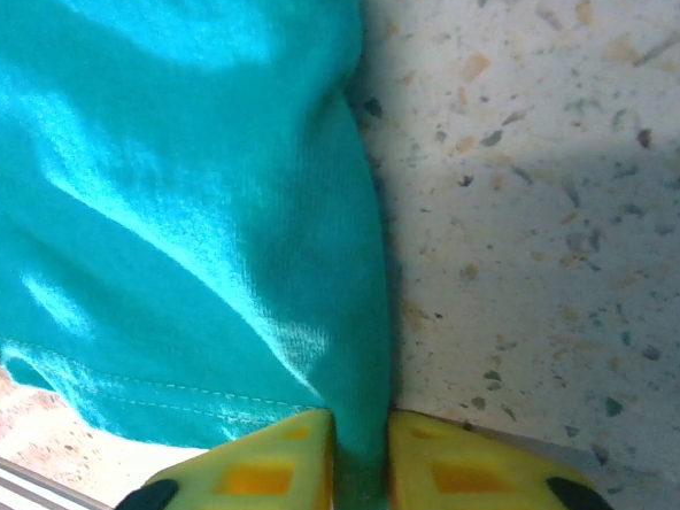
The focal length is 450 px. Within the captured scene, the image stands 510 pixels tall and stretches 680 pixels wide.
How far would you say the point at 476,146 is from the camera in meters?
0.061

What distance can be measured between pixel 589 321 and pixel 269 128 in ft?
0.173

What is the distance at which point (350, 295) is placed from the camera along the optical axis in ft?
0.237

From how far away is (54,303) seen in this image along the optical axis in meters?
0.115

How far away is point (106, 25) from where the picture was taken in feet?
0.231

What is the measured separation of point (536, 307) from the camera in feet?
0.216

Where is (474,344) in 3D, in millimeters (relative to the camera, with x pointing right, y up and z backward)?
(22, -15, -73)

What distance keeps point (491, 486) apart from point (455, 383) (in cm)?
1.7

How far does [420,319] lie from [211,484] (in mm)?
41

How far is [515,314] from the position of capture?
0.223ft

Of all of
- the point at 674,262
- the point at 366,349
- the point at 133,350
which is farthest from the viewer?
the point at 133,350

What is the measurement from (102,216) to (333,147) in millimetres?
61

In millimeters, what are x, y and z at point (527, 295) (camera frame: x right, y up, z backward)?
(28, -6, -66)

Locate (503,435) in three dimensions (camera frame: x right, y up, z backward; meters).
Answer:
(0.029, -0.032, -0.078)

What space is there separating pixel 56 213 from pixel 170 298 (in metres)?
0.033

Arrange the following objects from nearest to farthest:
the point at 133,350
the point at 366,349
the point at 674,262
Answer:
the point at 674,262
the point at 366,349
the point at 133,350

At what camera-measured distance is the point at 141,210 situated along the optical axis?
75 millimetres

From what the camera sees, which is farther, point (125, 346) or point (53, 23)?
point (125, 346)

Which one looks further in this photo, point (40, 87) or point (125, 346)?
point (125, 346)

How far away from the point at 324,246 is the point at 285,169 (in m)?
0.013

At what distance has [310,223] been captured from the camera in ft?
0.218

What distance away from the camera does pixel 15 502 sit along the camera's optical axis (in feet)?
0.810

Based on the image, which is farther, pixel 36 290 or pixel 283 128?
pixel 36 290
